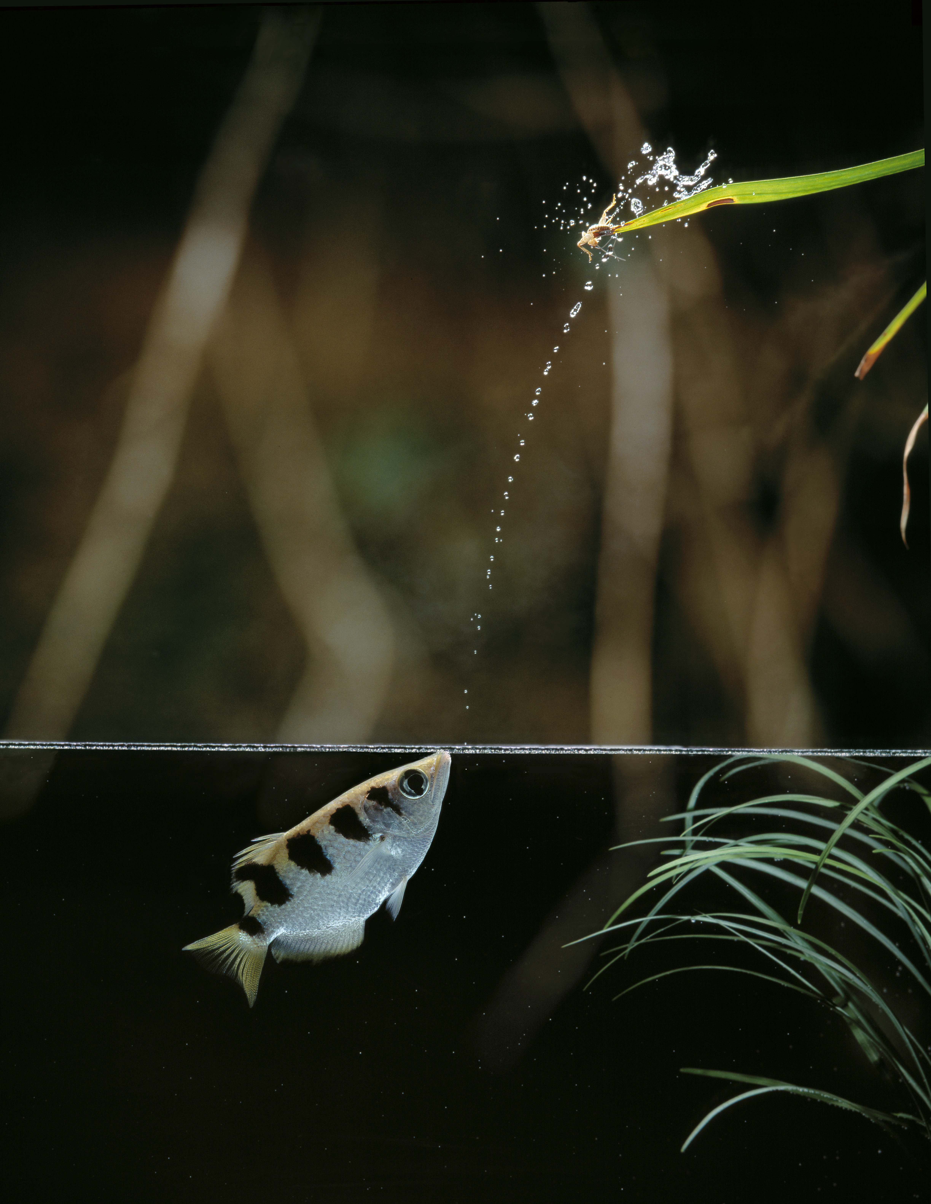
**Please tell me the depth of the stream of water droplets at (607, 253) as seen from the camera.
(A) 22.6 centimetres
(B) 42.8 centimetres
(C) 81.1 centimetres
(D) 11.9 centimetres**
B

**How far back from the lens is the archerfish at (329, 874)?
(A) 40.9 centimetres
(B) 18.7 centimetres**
A

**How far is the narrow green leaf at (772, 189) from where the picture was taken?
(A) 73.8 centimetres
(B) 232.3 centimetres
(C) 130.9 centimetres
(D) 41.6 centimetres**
D

